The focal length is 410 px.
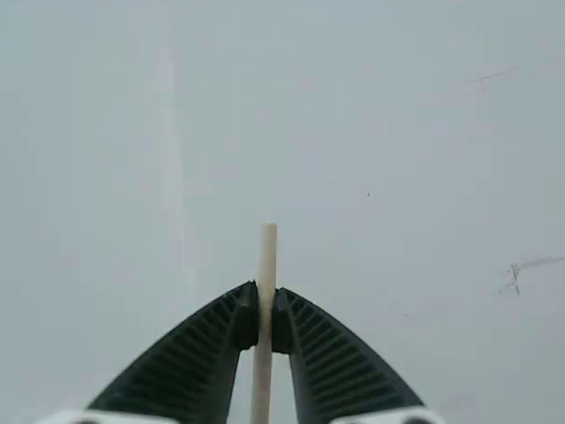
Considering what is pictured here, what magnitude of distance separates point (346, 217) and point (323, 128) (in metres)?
0.064

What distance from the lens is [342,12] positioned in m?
0.290

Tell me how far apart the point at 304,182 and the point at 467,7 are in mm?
159

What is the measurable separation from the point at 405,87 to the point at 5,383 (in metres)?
0.366

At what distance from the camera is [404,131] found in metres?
0.275

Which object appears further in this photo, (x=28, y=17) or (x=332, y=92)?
(x=28, y=17)

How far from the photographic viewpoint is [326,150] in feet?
0.953

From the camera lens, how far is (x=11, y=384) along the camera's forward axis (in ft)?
1.052

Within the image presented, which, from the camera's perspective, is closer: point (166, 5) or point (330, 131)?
point (330, 131)

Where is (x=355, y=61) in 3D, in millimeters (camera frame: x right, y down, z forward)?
(51, -105, 286)

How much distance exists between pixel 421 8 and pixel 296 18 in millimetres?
87

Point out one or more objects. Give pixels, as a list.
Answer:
- wooden chopstick (265,256)

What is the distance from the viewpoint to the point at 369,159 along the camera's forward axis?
28.1cm

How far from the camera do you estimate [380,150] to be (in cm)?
27.9

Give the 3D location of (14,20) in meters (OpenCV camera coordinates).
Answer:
(-0.224, -0.160, 0.350)

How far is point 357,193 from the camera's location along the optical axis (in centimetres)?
27.9

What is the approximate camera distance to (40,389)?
0.326 metres

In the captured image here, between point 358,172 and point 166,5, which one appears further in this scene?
point 166,5
